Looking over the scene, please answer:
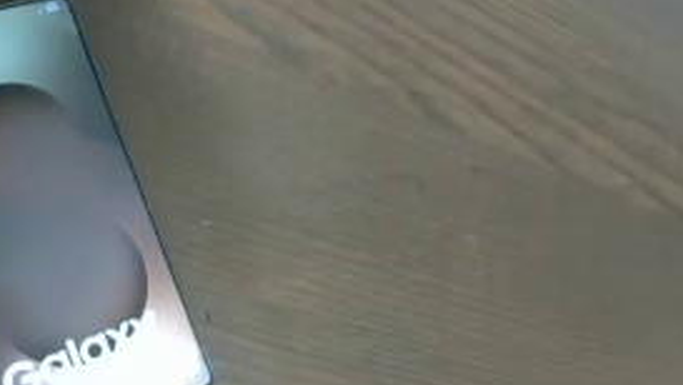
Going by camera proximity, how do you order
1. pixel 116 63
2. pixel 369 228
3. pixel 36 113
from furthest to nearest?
pixel 369 228 → pixel 116 63 → pixel 36 113

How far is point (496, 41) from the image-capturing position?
0.449m

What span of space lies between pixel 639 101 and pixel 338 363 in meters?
0.275

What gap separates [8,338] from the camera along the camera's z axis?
28.1 cm

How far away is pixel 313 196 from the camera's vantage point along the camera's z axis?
0.364m

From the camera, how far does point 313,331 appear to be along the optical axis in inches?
13.85

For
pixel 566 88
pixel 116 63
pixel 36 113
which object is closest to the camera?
pixel 36 113

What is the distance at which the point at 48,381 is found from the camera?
0.922ft

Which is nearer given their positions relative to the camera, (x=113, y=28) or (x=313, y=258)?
(x=113, y=28)

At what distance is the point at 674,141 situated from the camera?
0.526 metres

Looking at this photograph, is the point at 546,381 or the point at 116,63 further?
the point at 546,381

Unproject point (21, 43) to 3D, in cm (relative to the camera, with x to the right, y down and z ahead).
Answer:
(-11.7, -5.4, 29.0)

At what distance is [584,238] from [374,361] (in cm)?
16.0

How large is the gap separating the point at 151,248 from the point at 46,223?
0.040m

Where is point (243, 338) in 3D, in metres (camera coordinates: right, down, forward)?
(-0.040, 0.060, 0.332)

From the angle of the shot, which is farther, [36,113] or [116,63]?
[116,63]

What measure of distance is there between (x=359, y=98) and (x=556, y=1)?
0.554 feet

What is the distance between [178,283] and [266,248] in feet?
0.139

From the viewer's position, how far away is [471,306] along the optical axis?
0.404 meters

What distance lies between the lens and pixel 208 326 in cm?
32.5

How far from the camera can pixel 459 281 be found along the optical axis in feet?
1.322

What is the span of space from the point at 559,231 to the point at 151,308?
23.9 cm

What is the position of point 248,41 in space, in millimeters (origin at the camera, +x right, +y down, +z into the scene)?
(-42, -67, 359)
